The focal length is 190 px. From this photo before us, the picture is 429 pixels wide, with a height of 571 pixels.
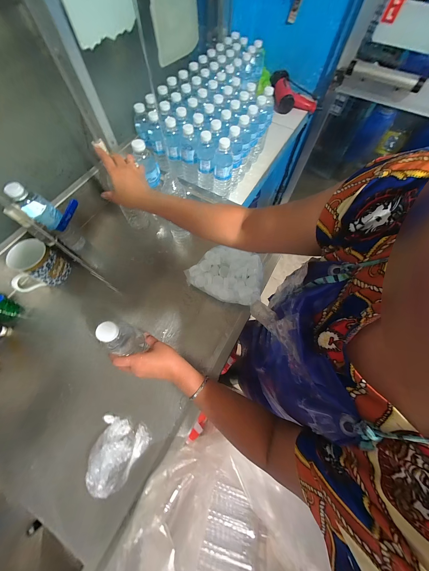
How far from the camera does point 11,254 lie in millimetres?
449

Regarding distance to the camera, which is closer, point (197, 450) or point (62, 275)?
point (197, 450)

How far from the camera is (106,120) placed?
1.884ft

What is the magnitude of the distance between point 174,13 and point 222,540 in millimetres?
1583

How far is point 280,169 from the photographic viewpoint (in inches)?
52.99

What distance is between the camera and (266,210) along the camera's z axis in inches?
13.67

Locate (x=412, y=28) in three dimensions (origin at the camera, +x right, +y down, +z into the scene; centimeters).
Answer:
(73.1, -95.3, 71.5)

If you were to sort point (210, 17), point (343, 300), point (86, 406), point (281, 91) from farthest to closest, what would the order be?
point (281, 91), point (210, 17), point (86, 406), point (343, 300)

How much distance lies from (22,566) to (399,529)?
113.2 cm

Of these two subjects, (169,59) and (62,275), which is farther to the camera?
(169,59)

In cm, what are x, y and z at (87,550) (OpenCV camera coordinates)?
(-24.4, 50.8, 37.0)

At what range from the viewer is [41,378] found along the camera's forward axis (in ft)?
1.813

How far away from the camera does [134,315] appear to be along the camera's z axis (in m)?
0.526

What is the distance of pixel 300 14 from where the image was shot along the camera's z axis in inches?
32.40

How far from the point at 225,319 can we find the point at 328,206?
36.3cm

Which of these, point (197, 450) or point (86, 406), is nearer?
point (197, 450)

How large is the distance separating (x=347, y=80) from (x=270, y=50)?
39.6 cm

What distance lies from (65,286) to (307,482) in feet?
2.296

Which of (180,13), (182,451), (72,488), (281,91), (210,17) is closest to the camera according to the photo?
(182,451)

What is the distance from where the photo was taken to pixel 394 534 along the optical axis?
13.6cm

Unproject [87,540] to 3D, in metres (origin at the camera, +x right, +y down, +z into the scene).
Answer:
(-0.248, 0.501, 0.379)

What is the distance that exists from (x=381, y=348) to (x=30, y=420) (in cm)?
77.4

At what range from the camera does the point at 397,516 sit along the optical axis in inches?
5.48
